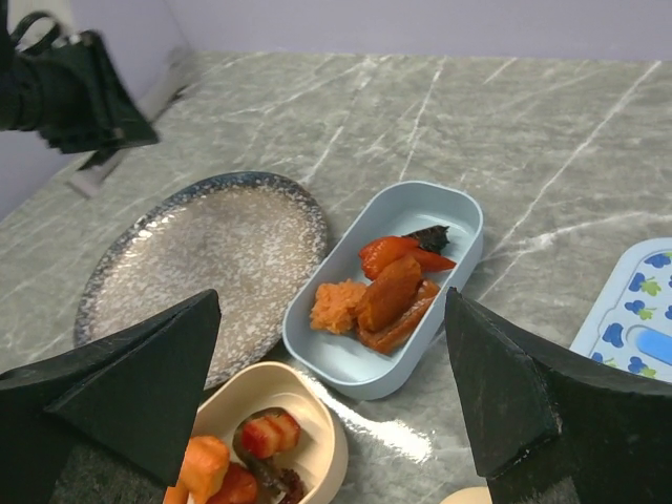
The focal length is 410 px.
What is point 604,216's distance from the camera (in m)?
0.345

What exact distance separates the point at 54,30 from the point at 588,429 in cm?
44.7

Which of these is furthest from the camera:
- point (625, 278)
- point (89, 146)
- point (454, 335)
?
point (89, 146)

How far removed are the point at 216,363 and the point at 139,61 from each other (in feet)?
2.240

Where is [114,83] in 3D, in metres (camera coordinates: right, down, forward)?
(-0.215, -0.156, 0.383)

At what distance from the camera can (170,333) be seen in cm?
10.9

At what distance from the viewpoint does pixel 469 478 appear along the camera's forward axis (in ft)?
0.852

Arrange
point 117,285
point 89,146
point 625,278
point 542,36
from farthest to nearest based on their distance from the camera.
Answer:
point 542,36 → point 117,285 → point 89,146 → point 625,278

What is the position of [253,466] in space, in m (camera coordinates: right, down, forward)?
(-0.061, 0.145, 0.275)

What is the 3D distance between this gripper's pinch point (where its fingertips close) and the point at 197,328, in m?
0.046

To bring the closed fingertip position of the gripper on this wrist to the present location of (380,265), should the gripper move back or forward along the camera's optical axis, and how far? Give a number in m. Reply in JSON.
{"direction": "forward", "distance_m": 0.178}

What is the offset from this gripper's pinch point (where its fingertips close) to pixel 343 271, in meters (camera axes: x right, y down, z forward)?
(0.005, -0.001, 0.205)

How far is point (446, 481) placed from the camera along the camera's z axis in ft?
0.860

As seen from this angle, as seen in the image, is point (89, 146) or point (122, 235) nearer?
point (89, 146)

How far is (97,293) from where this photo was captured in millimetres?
444

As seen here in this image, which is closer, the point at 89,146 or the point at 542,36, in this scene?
the point at 89,146

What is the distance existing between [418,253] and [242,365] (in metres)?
0.169

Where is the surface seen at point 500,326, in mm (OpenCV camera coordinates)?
(41, 20, 107)

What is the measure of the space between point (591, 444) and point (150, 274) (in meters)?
0.460

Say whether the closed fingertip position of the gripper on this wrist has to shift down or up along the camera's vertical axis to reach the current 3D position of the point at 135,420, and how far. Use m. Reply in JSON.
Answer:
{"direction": "down", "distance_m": 0.019}

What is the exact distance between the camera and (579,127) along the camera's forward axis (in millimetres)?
413

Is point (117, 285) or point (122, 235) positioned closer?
point (117, 285)

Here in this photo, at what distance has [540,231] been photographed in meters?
0.354

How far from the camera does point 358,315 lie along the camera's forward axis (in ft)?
1.031

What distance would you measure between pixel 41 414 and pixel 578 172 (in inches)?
16.66

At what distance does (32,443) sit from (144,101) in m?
0.826

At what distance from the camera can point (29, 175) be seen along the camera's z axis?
2.220 ft
